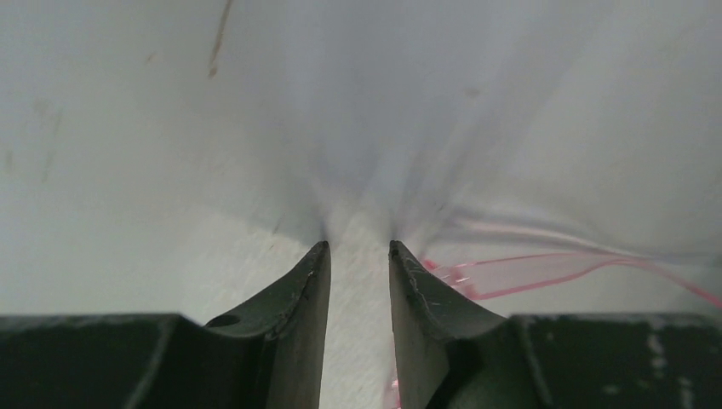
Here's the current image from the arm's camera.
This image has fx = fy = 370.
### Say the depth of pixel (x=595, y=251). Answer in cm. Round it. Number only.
17

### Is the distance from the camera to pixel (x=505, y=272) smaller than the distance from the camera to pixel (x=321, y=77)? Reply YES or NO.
NO

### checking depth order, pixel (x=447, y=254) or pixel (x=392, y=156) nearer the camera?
pixel (x=392, y=156)

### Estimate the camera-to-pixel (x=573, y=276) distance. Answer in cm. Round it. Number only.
18

